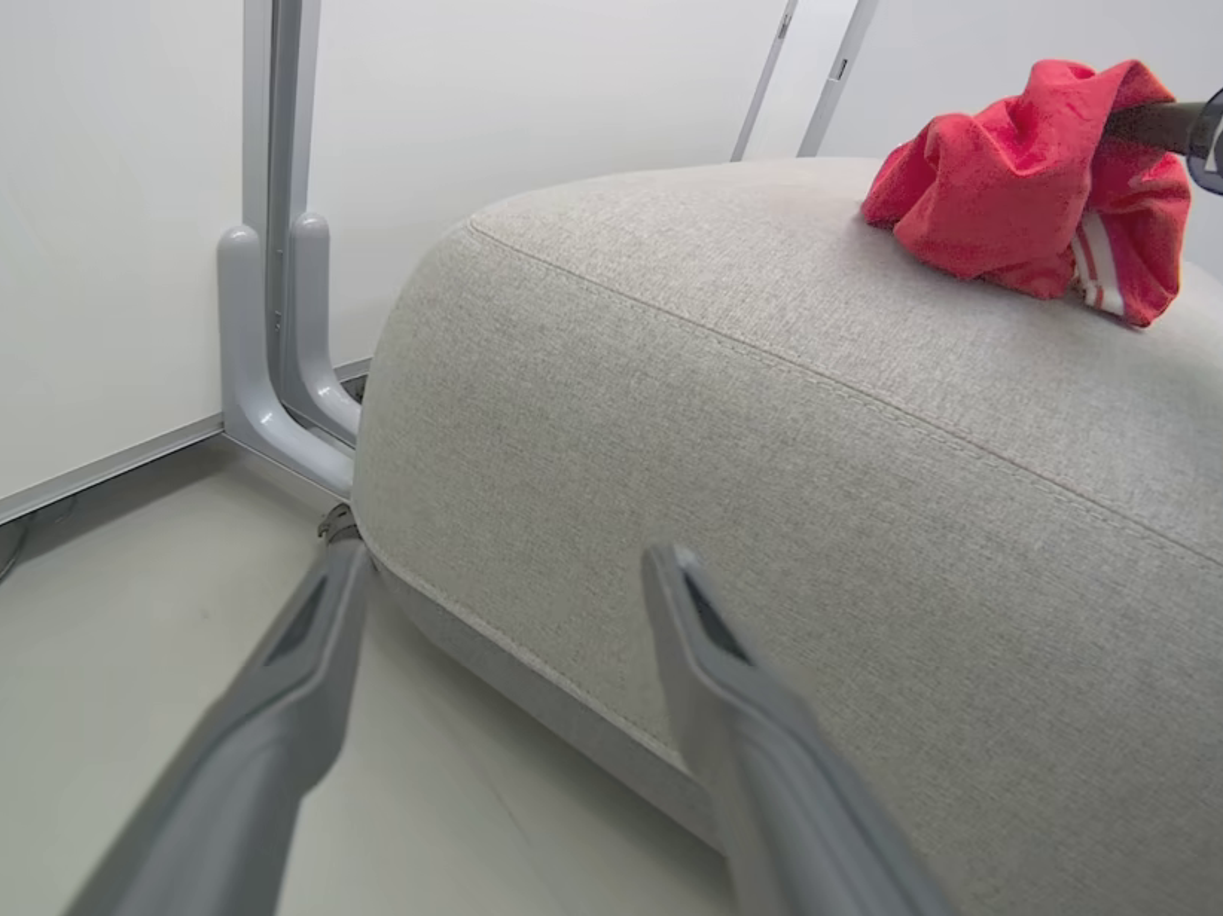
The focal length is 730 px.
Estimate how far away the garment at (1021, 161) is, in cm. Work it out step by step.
Real size ≈ 13.2 cm
Opposite edges: (920, 134), (1188, 207)
Apparent size = √((1188 - 920)² + (207 - 134)²) = 278 px
Depth = focal length × real size / apparent size = 730 × 13.2 / 278 = 34.7 cm
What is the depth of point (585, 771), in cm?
51.7
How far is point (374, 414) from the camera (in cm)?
44.8
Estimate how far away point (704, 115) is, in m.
1.154
